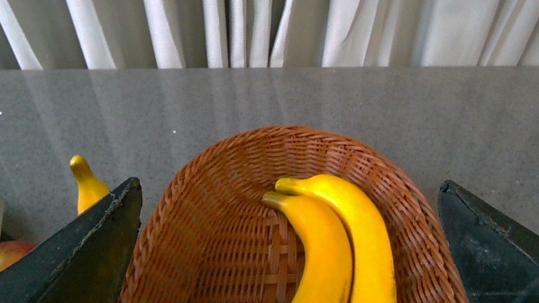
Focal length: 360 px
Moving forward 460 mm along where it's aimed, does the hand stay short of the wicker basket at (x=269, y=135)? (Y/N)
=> N
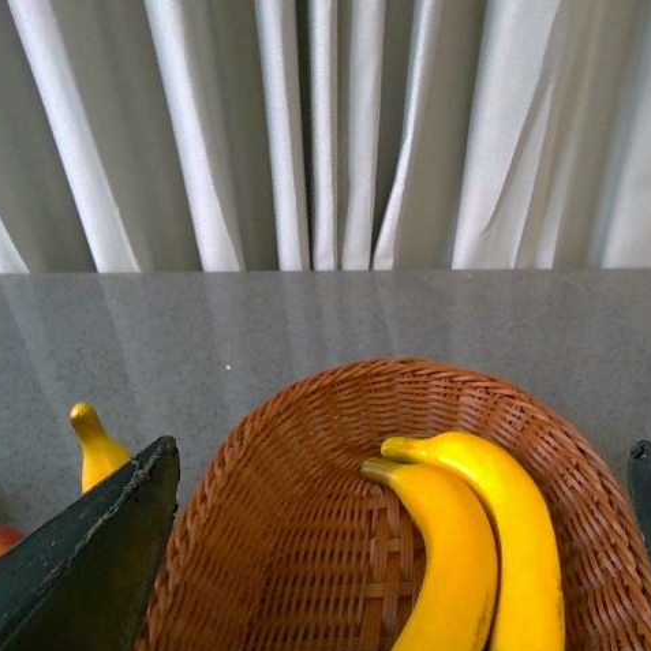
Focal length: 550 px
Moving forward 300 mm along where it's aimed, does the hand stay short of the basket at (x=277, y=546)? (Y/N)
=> N
